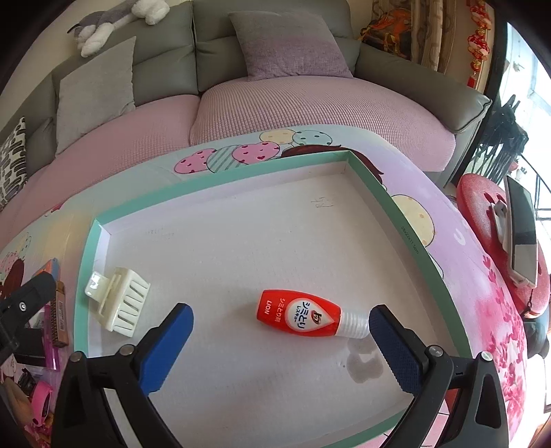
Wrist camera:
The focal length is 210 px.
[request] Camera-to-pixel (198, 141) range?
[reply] approximately 36.2 cm
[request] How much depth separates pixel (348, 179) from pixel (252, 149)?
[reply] approximately 5.0 cm
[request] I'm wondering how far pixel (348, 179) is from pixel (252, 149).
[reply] approximately 13.4 cm
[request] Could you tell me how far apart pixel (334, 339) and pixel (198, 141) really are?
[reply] approximately 40.3 cm
